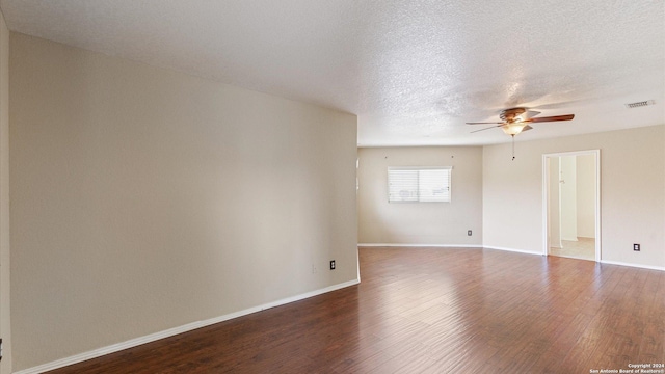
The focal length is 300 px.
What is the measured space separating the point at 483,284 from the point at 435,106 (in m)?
2.59

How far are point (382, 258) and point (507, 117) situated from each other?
3.40m

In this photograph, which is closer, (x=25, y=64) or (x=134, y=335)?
(x=25, y=64)

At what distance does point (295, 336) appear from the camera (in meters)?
2.74

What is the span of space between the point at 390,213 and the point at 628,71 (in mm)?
5115

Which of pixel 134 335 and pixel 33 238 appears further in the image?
pixel 134 335

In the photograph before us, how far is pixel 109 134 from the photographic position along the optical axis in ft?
7.93

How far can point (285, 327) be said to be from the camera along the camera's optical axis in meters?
2.90

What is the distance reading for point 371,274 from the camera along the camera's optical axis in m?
4.76

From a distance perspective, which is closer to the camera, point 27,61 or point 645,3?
point 645,3

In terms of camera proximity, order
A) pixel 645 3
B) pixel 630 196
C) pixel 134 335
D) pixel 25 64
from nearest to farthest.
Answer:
pixel 645 3
pixel 25 64
pixel 134 335
pixel 630 196

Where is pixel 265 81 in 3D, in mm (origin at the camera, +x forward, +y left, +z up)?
(2986, 676, 1064)

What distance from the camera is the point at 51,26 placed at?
2004 mm

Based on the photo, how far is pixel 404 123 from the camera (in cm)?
469

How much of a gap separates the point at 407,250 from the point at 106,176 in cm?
575

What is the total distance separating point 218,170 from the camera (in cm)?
302

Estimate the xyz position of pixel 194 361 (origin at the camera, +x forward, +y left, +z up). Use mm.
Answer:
(2320, 1079, -1364)

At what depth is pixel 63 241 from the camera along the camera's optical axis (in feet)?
7.29

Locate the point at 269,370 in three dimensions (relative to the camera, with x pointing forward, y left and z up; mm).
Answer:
(2221, 471, -1376)

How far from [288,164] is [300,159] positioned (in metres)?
0.20

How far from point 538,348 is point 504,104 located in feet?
8.81

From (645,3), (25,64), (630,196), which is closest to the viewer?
(645,3)

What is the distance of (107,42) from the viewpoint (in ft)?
7.25
